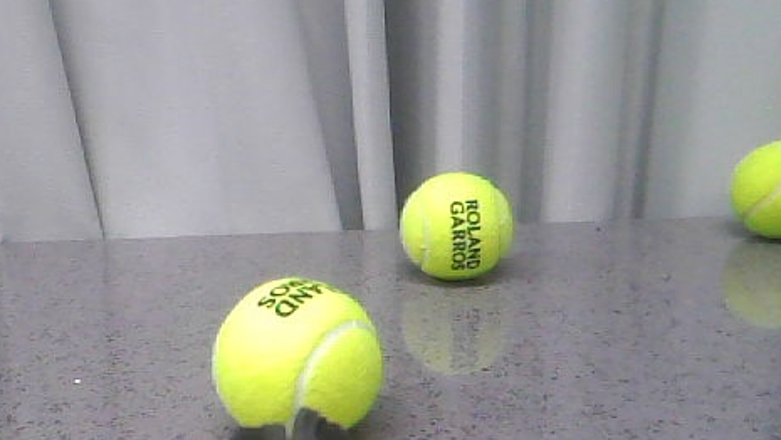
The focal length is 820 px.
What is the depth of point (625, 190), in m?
0.634
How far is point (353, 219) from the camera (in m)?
0.668
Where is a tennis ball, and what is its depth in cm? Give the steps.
Pixel: (298, 341)
Edges: (214, 350), (380, 353)
Apparent size = √((380 - 214)² + (353 - 350)²) = 166 px
Real size ≈ 6.6 cm
Depth = focal length · real size / apparent size = 820 · 6.6 / 166 = 32.6 cm
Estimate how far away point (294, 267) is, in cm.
57.5
